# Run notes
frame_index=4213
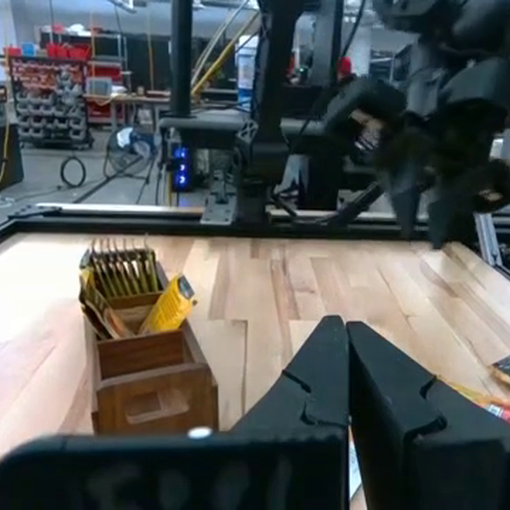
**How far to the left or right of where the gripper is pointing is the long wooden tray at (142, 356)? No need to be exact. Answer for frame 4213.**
Close to 6 inches left.

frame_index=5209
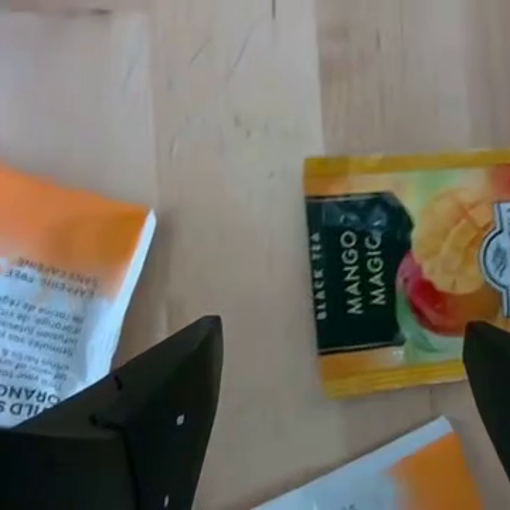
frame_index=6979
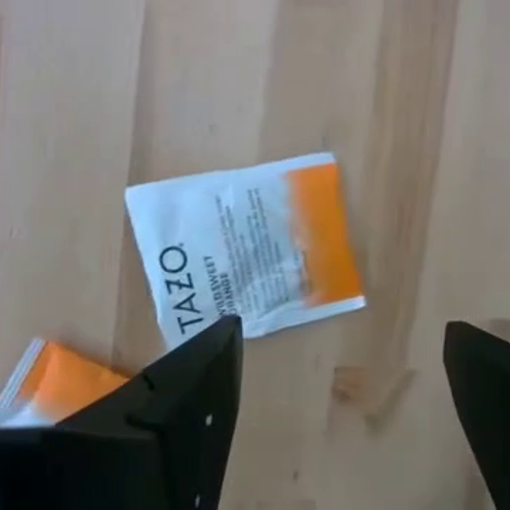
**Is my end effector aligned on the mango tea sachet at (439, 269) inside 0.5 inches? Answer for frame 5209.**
No

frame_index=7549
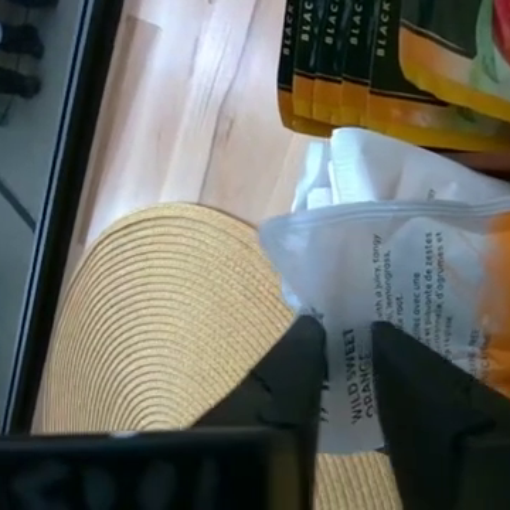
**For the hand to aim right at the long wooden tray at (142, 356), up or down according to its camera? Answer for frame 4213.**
Direction: down.

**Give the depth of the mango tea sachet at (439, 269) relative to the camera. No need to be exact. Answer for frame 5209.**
Depth: 5 inches.

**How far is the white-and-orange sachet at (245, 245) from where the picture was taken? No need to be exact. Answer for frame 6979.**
About 7 inches from the camera.

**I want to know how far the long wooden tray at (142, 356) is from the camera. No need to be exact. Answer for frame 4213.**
Its depth is about 15 inches.

